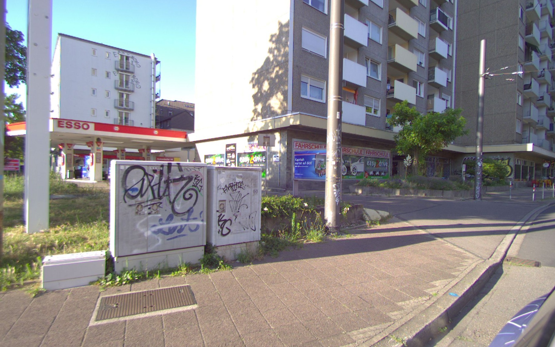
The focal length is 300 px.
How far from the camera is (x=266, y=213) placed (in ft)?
19.1

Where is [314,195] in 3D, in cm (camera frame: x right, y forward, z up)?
(117, 953, -67)

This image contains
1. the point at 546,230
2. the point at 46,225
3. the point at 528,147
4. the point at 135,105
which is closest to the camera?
the point at 46,225

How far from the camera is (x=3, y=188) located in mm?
3594

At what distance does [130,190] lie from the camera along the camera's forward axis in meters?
3.64

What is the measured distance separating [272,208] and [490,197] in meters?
15.7

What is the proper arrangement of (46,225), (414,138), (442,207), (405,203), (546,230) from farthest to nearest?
(414,138), (405,203), (442,207), (546,230), (46,225)

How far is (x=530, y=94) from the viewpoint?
3332cm

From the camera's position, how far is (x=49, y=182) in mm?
5349

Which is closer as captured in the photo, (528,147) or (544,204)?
(544,204)

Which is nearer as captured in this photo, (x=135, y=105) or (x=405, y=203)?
(x=405, y=203)

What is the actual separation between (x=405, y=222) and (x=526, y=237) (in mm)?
2799

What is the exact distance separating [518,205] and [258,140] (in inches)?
487

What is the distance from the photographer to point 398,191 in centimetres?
1601

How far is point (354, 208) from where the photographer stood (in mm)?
7873

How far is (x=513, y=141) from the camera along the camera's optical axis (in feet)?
96.3

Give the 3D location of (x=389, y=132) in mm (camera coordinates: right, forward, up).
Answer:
(8077, 21654, 2840)

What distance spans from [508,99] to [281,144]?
85.9 ft

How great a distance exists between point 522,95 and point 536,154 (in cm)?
828

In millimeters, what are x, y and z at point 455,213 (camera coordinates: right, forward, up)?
(6038, 10187, -1289)

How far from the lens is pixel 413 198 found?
14.2 metres

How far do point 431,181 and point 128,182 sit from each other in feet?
54.0

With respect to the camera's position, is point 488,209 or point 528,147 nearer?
point 488,209
